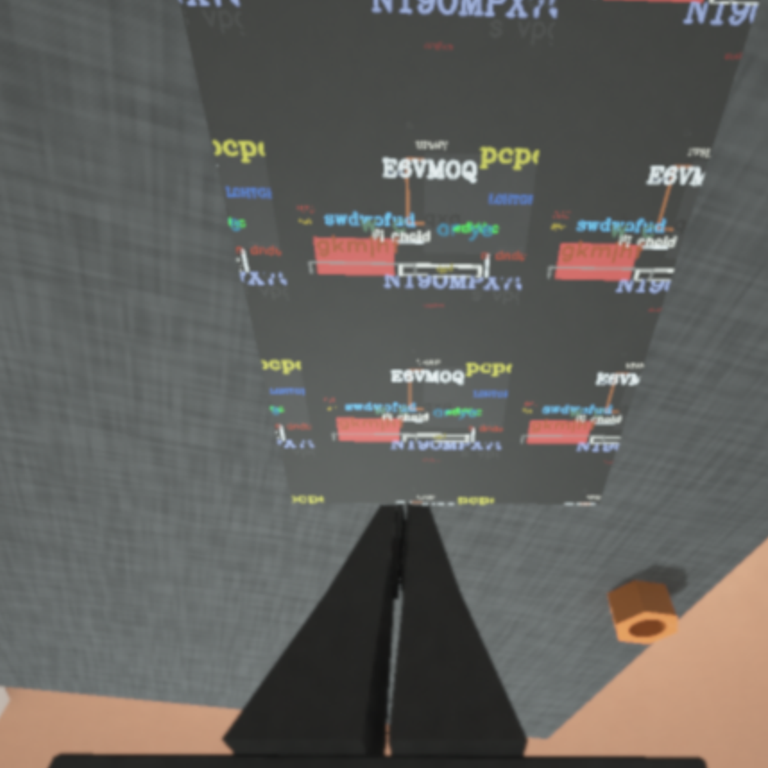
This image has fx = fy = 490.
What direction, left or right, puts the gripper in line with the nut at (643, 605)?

right

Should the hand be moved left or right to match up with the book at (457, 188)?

right

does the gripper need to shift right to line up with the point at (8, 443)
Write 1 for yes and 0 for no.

0

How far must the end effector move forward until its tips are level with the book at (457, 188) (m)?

0.094

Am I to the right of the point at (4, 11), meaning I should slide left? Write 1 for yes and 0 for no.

1

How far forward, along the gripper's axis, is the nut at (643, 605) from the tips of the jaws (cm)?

8.3

